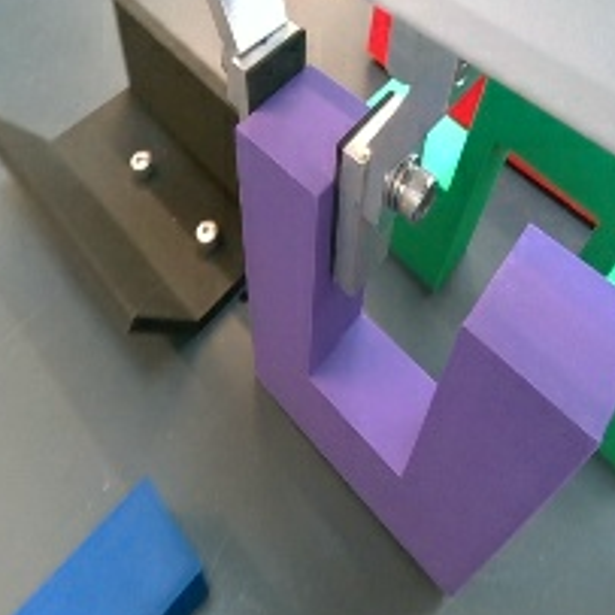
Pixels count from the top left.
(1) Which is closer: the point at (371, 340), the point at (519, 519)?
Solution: point at (519, 519)
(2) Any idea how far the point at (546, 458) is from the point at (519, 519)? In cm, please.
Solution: 2.6
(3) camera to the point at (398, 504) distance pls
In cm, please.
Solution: 17.1
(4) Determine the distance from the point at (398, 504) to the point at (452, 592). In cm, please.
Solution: 2.9
